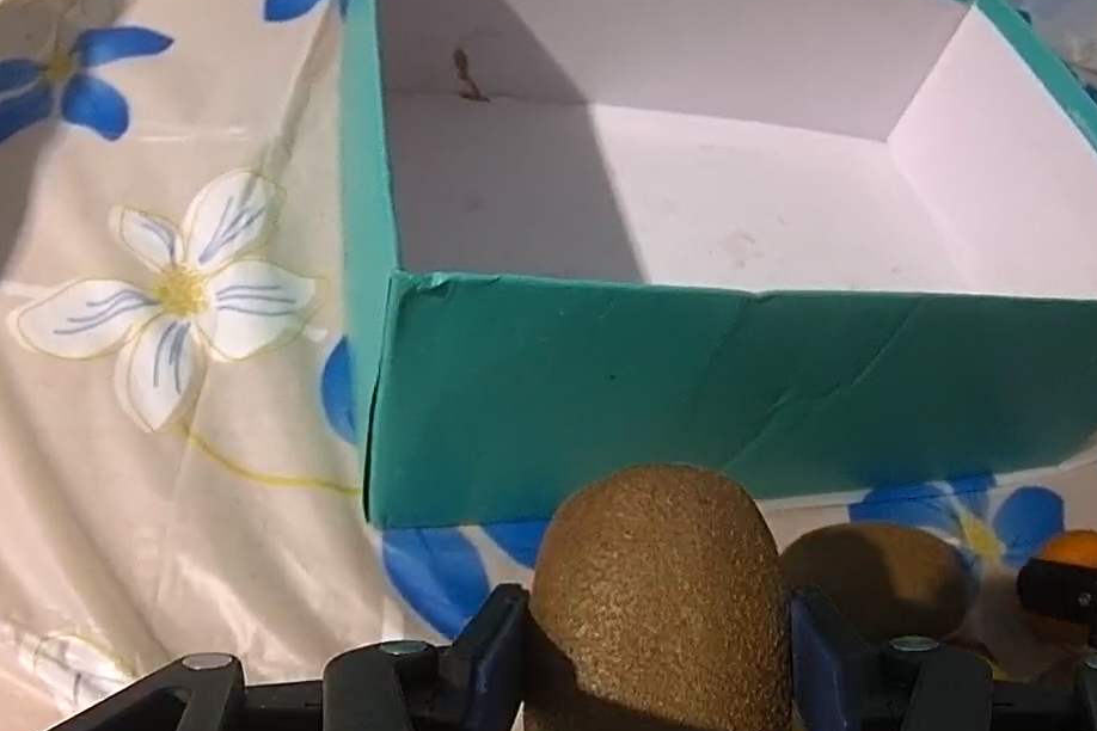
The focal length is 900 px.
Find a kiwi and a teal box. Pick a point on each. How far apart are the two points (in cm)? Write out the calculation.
Kiwi: at (660, 665), depth ≈ 12.0 cm
Teal box: at (766, 202), depth ≈ 39.1 cm
Offset in the image plane ≈ 13.2 cm
Depth offset = 39.1 - 12.0 = 27.1 cm
Distance = √(offset in the image plane² + depth offset²) = √(13.2² + 27.1²) = 30.1 cm
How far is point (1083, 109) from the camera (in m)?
0.338
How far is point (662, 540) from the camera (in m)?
0.130
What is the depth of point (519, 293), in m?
0.176
